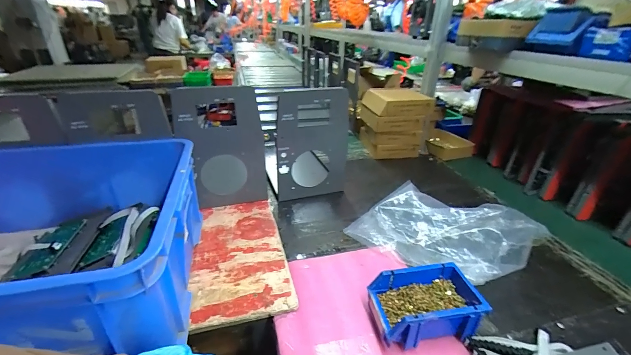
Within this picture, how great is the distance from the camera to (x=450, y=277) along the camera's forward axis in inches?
20.62

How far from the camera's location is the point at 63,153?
61.3 cm

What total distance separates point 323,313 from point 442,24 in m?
1.07

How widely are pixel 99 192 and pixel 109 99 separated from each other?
21.8 centimetres

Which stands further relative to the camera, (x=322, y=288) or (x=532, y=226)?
(x=532, y=226)

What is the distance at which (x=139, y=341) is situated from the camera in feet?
1.26

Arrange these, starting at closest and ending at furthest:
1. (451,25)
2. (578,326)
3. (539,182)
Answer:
(578,326)
(539,182)
(451,25)

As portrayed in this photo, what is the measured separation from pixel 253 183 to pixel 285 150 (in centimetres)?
23.6

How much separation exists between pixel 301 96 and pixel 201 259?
436 millimetres

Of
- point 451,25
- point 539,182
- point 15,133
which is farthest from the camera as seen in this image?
point 451,25

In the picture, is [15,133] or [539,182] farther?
[539,182]

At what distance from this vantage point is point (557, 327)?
0.50 metres

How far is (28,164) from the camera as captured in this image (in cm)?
60.2

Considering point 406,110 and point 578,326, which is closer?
point 578,326

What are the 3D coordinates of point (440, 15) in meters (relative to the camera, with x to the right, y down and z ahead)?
(0.450, -0.586, 1.067)

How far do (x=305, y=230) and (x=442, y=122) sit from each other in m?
0.99

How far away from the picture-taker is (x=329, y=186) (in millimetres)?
876

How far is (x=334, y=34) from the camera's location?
2504 millimetres

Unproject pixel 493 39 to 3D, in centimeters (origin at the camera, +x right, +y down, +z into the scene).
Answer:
(49.0, -38.0, 81.5)

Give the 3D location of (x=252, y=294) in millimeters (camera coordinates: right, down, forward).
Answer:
(-113, 210, 531)

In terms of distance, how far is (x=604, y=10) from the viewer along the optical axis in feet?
2.02

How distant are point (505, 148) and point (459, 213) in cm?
56.0

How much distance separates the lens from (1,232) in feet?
2.02
